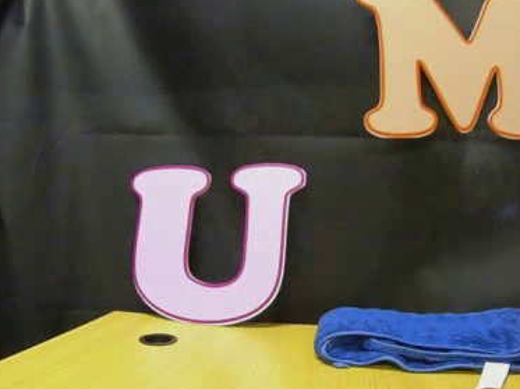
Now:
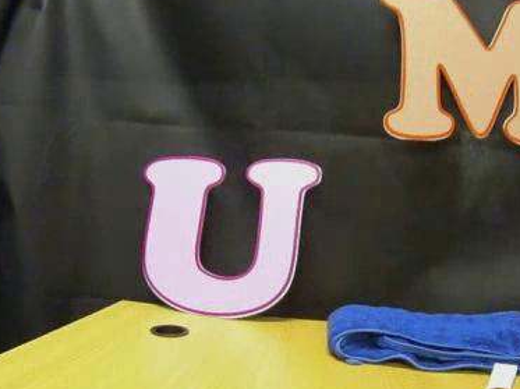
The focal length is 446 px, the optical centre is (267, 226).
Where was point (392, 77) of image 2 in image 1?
[372, 76]
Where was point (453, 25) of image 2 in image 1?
[431, 20]
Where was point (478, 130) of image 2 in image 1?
[462, 125]
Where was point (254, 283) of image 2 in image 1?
[242, 290]
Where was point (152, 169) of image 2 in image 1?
[139, 179]
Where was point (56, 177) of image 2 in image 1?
[45, 191]
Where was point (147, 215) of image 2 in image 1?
[135, 226]
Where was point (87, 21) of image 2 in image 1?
[69, 35]
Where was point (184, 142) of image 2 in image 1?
[169, 152]
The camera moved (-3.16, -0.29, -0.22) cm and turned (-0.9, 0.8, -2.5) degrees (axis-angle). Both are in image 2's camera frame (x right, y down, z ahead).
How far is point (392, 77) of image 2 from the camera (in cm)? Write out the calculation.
In image 1: (372, 76)
Lens distortion: too large to triangulate
Estimated depth ≈ 70.7 cm
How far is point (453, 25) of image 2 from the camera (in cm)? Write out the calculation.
In image 1: (431, 20)
Lens distortion: too large to triangulate
Estimated depth ≈ 66.8 cm
